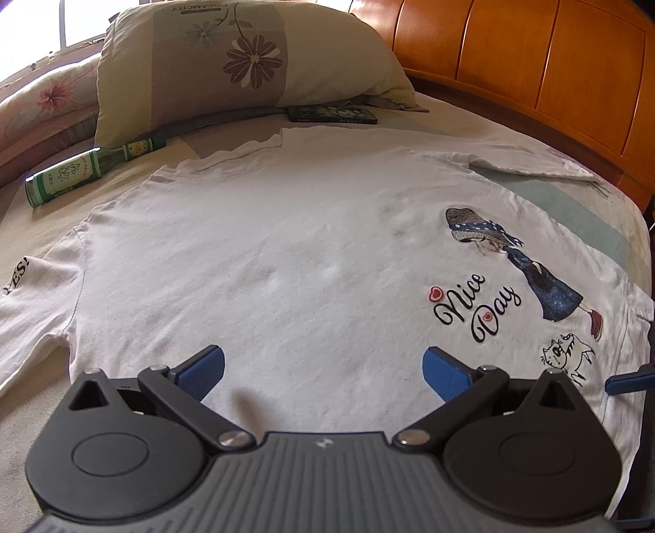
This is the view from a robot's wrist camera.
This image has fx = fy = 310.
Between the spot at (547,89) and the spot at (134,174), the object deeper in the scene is the spot at (547,89).
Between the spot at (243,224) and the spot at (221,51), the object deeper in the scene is the spot at (221,51).
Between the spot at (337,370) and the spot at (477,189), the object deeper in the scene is the spot at (477,189).
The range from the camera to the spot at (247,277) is 20.9 centimeters.
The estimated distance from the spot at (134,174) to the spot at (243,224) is 21.9 centimeters.
